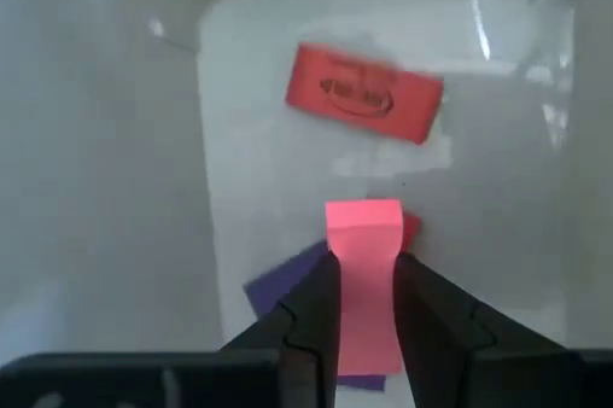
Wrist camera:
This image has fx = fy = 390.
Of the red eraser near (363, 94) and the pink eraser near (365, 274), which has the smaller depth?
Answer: the pink eraser
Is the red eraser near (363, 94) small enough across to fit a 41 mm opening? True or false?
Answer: true
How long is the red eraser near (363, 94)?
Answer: 4.8 cm
